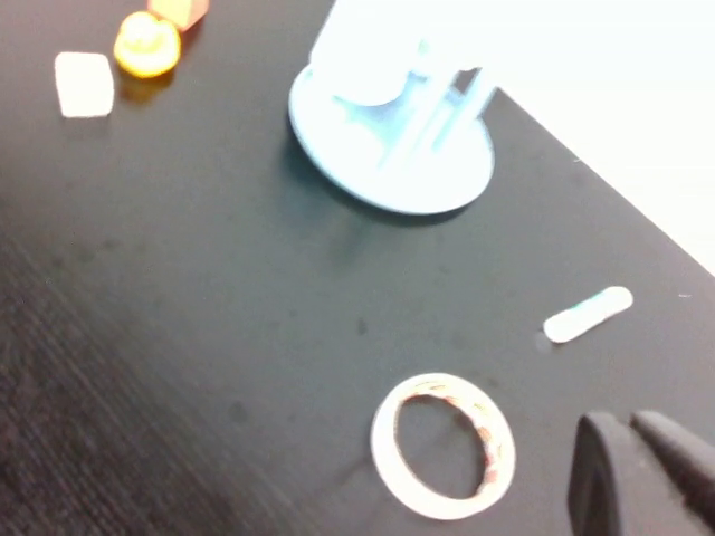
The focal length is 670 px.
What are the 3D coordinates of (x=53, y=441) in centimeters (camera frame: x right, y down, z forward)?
(-16.3, 9.2, 37.6)

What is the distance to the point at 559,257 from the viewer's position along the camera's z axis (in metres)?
0.603

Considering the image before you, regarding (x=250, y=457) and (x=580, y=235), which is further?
(x=580, y=235)

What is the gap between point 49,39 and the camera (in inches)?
20.91

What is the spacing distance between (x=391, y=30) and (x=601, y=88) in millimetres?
294

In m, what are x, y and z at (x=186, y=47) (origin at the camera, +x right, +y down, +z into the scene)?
(-0.138, -0.195, 0.577)

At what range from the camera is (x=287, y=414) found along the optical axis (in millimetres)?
433

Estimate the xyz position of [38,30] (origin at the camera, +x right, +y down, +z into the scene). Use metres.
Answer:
(-0.242, -0.192, 0.532)

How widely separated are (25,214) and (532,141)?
47.0cm

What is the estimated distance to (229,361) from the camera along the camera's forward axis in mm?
439

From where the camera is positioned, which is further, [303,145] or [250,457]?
[303,145]

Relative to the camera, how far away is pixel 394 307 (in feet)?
1.675

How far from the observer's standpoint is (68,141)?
48.7cm

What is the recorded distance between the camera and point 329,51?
0.513 meters

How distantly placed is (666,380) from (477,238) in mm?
196

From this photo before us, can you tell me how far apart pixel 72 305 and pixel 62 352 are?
0.107ft

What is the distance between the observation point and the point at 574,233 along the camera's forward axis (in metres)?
0.627

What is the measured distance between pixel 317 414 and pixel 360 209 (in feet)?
0.608

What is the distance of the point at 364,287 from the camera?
0.511 metres

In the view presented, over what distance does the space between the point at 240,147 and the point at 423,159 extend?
167 millimetres
